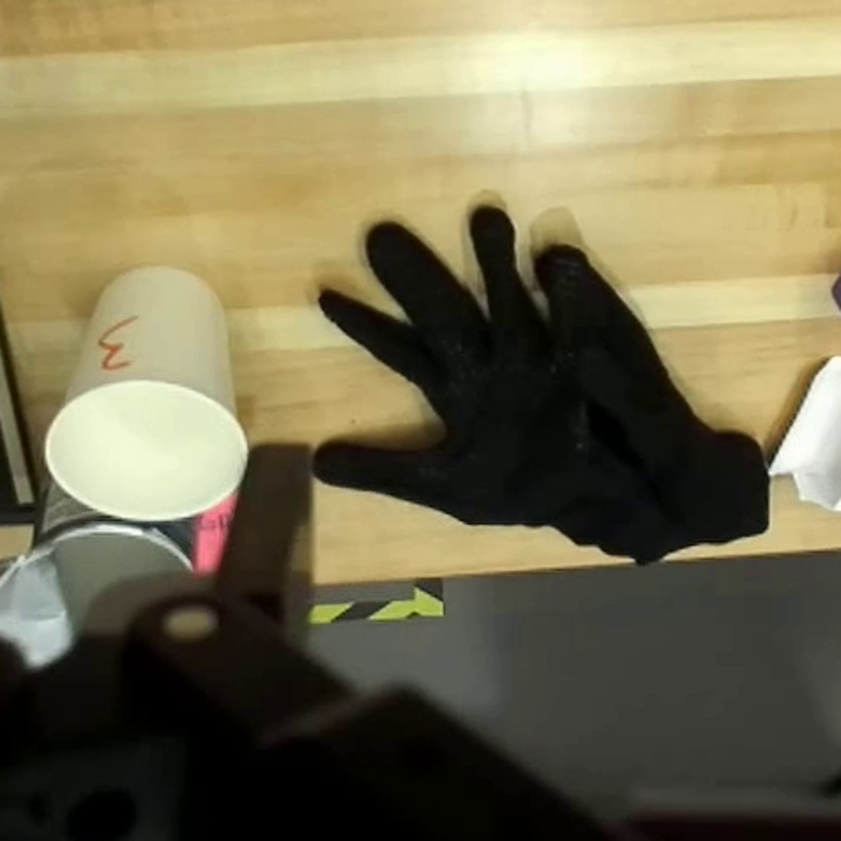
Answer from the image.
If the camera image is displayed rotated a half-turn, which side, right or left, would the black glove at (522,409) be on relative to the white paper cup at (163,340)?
left
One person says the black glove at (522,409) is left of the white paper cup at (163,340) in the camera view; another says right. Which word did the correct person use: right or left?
right
